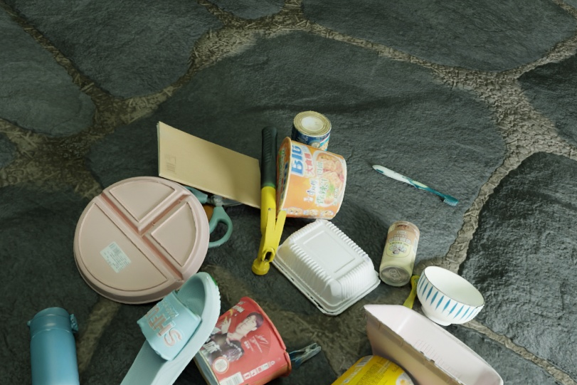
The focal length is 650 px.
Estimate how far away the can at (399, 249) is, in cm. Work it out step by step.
Edge pixels: (408, 221), (392, 286)
Real size ≈ 12.1 cm
Size in pixels = √((408 − 392)² + (286 − 221)²) = 67 px
Distance = focal length × real size ÷ size in pixels = 650 × 12.1 ÷ 67 = 117.4 cm
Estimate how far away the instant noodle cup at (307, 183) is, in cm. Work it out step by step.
Edge pixels: (288, 138), (289, 217)
Real size ≈ 14.7 cm
Size in pixels = √((289 − 288)² + (217 − 138)²) = 79 px
Distance = focal length × real size ÷ size in pixels = 650 × 14.7 ÷ 79 = 120.9 cm
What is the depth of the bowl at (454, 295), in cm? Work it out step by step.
Edge pixels: (417, 297), (483, 297)
Real size ≈ 11.3 cm
Size in pixels = 483 − 417 = 66 px
Distance = focal length × real size ÷ size in pixels = 650 × 11.3 ÷ 66 = 111.3 cm
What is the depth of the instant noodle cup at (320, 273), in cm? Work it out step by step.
Edge pixels: (292, 233), (361, 299)
Real size ≈ 16.7 cm
Size in pixels = √((361 − 292)² + (299 − 233)²) = 95 px
Distance = focal length × real size ÷ size in pixels = 650 × 16.7 ÷ 95 = 114.3 cm
